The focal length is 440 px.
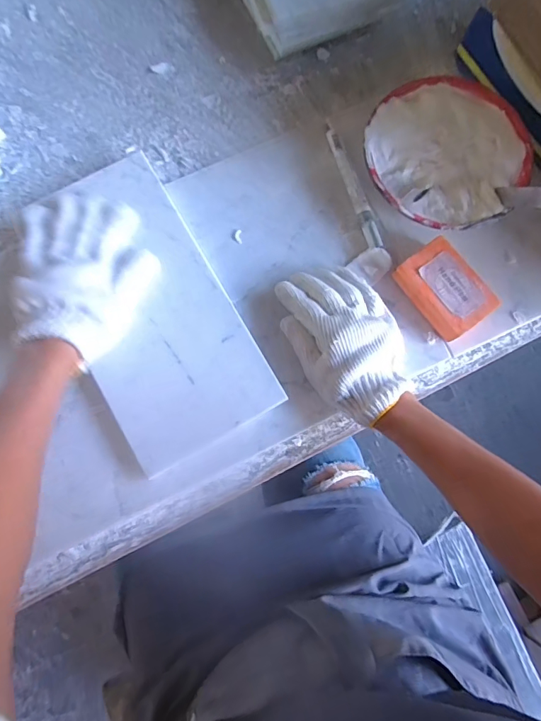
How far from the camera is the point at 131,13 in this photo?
0.537 metres

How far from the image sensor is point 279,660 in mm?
386

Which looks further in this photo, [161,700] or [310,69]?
[310,69]

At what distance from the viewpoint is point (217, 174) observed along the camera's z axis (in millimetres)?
492

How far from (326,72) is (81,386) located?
458 millimetres

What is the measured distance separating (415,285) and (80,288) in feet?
1.055

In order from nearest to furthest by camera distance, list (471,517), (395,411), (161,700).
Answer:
(471,517), (395,411), (161,700)

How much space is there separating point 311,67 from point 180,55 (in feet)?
0.518

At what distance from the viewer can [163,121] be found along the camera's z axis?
20.08 inches

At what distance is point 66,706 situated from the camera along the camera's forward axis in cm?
110.2

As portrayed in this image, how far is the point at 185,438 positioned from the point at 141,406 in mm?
52

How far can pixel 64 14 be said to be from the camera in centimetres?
53.5

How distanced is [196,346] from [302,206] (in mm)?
198

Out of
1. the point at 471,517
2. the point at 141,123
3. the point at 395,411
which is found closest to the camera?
the point at 471,517

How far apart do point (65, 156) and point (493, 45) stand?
18.89 inches

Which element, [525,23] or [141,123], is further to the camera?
[141,123]

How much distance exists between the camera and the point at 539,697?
1.828 feet

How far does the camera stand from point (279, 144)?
0.503 meters

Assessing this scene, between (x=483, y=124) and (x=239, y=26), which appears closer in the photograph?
(x=483, y=124)

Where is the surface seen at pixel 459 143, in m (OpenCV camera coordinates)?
(0.190, -0.218, 0.443)

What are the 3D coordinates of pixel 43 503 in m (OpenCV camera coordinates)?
(-0.219, 0.137, 0.425)

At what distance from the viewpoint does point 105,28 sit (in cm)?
53.2

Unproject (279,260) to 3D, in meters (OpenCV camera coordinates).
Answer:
(0.009, -0.105, 0.468)
